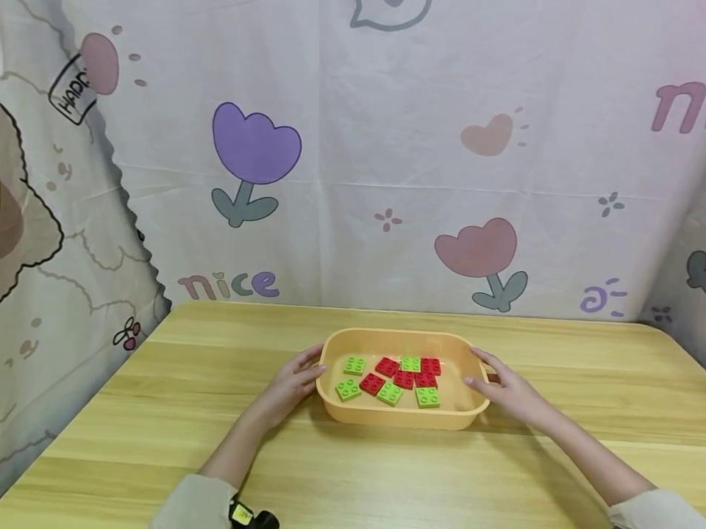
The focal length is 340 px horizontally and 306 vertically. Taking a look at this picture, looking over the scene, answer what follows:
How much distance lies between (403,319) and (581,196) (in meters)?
0.396

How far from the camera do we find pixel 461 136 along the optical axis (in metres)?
0.534

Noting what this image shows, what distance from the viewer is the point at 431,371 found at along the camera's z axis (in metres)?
0.558

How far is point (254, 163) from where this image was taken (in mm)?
566

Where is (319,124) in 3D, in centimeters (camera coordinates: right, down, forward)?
(-5.2, -24.4, 53.4)

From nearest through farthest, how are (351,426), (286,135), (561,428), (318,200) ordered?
(561,428), (351,426), (286,135), (318,200)

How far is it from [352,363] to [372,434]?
0.126 metres

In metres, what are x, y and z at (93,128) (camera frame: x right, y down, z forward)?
(-0.397, -0.233, 0.535)

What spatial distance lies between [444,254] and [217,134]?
1.486 ft

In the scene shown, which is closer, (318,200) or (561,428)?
(561,428)

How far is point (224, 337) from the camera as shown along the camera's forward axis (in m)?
0.644

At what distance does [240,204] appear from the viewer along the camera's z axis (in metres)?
0.612

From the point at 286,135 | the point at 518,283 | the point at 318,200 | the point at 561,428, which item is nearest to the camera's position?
the point at 561,428

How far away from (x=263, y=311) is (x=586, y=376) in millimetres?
600

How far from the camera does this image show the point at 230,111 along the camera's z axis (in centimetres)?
52.8

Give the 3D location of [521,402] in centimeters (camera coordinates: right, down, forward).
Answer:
(21.1, 19.3, 42.1)

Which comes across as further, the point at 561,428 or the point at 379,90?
the point at 379,90

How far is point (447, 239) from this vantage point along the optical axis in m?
0.631

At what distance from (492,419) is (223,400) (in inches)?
15.93

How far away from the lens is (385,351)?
0.591 metres

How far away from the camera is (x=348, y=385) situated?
53.3 centimetres

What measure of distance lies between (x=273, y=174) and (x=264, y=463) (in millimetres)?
474

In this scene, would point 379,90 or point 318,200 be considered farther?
point 318,200
